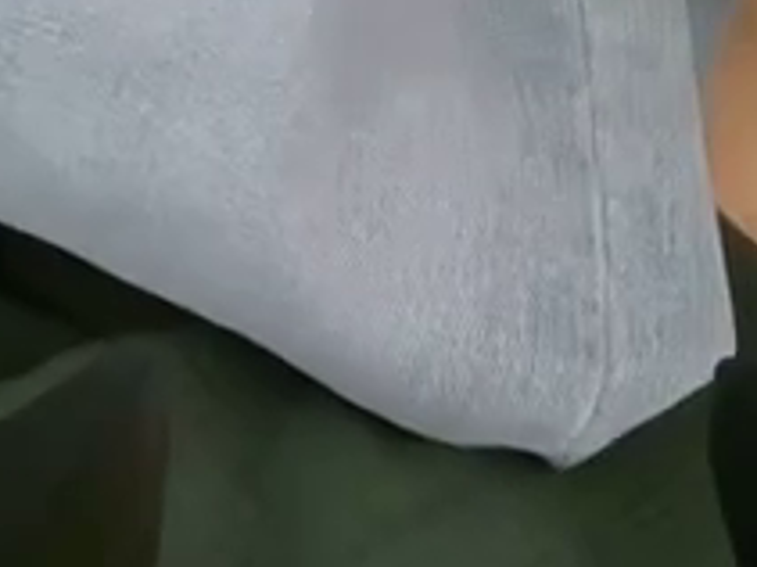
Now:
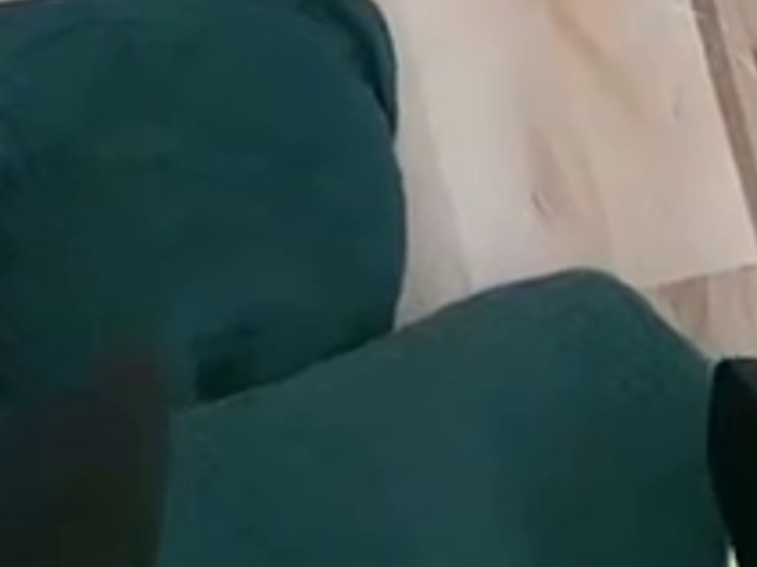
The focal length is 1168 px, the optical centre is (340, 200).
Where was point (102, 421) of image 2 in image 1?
on the gripper
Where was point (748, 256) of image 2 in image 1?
out of view
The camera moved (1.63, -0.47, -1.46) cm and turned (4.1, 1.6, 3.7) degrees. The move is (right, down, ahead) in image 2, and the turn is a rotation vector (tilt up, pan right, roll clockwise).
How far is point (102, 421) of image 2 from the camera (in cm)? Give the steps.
In image 1: it moves with the camera, so can't triangulate
Depth by eye ≈ 8.7 cm
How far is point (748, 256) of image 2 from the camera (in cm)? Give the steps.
In image 1: out of view, so can't triangulate
Depth by eye ≈ 33.8 cm
